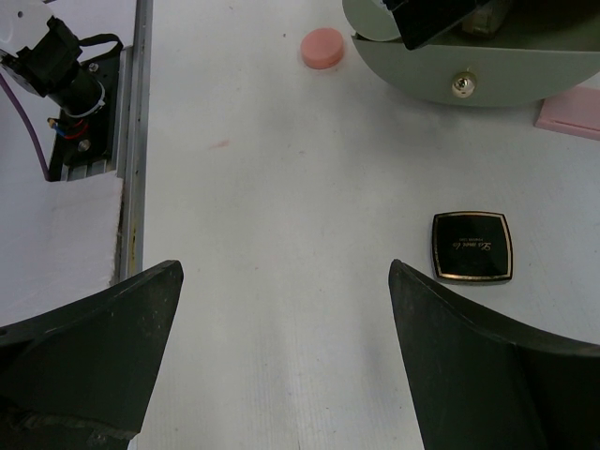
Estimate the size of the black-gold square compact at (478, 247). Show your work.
True span: about 6.6 cm
Endpoints: (432, 247), (511, 247)
Span in the image = 511 - 432 = 79 px
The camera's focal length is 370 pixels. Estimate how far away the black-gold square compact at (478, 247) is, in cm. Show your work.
Distance from the camera = focal length * true span / span in the image = 370 * 6.6 / 79 = 30.9 cm
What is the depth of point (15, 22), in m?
0.39
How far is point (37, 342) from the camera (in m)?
0.07
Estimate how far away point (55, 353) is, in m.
0.07
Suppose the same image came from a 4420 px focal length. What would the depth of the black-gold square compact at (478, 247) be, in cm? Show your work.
Distance from the camera = focal length * true span / span in the image = 4420 * 6.6 / 79 = 369.3 cm
